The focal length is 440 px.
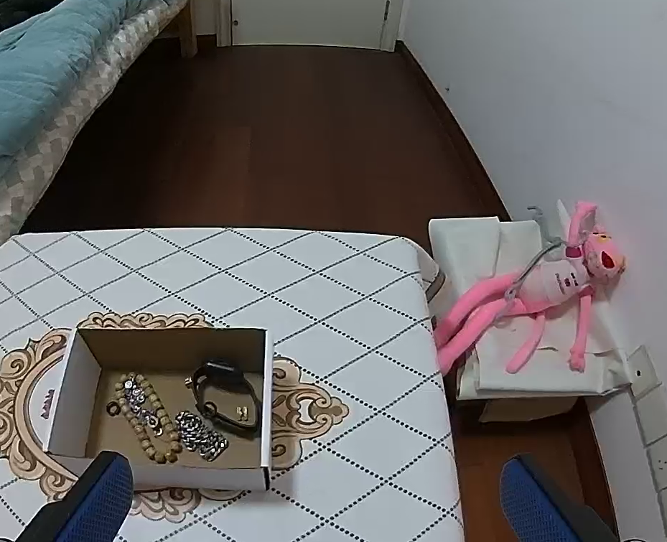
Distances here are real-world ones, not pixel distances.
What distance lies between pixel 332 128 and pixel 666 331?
126.4 cm

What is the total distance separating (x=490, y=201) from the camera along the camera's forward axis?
4.253 ft

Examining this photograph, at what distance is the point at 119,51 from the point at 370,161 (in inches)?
33.53

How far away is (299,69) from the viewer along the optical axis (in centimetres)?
189.3

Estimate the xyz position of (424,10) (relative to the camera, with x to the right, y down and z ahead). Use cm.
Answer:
(41.6, -119.3, 173.0)

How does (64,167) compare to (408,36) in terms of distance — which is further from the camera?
(408,36)

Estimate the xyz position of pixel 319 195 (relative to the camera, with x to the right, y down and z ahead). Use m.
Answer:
(-0.041, -0.221, 1.282)

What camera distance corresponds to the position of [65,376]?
0.306 m

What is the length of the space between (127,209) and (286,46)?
1403 millimetres

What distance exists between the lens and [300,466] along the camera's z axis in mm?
347

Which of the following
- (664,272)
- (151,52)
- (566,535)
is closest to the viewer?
(566,535)

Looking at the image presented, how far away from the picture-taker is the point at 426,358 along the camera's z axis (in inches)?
17.01

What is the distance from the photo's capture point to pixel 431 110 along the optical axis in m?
1.744

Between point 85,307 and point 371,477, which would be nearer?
point 371,477

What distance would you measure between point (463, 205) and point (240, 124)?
2.699 ft

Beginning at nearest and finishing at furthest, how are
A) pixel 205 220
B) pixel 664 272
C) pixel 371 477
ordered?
pixel 371 477, pixel 664 272, pixel 205 220

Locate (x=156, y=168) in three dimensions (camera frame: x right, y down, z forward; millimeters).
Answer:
(-558, -340, 1310)

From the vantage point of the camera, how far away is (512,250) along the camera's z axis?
0.891 metres

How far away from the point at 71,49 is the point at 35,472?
83.1 centimetres

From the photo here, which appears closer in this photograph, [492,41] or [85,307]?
[85,307]

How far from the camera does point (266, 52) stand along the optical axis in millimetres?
2029

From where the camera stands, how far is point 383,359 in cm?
42.7

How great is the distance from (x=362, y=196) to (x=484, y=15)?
29.41 inches
